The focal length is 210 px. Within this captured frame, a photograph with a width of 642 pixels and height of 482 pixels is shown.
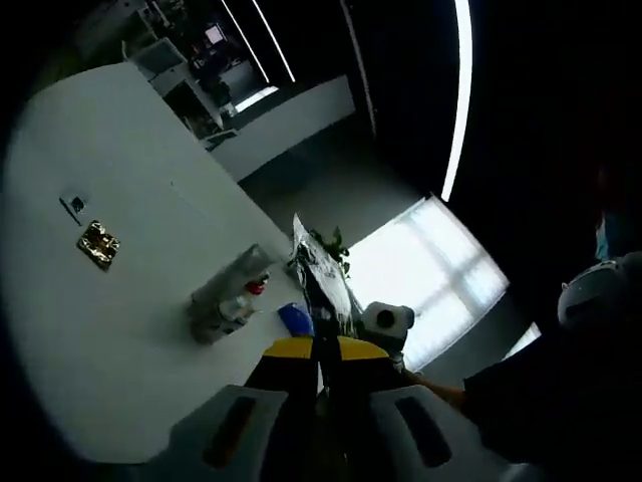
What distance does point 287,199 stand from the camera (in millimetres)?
3404

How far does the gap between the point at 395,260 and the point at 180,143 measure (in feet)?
8.452

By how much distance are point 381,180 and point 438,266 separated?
5.164ft

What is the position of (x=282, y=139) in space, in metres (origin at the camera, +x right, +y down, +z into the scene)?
(-0.639, -1.516, 2.875)

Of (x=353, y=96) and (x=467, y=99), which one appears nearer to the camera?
(x=467, y=99)

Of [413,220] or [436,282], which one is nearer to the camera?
[436,282]

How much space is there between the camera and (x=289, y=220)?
3229mm

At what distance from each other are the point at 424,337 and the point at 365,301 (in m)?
0.880

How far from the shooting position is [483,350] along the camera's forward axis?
1.765m

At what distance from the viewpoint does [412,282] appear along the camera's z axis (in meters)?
2.454

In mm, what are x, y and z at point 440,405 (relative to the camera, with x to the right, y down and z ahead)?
(37, 52, 45)

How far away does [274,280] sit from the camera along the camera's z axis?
86.0 cm

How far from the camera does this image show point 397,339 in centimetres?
26.8

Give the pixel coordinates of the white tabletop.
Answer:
(90, 331)

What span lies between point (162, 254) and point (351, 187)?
10.226ft

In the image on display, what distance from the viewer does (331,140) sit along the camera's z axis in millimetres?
3804

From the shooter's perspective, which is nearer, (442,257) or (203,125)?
(442,257)

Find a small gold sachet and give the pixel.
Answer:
[97,244]

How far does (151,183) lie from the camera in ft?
1.209
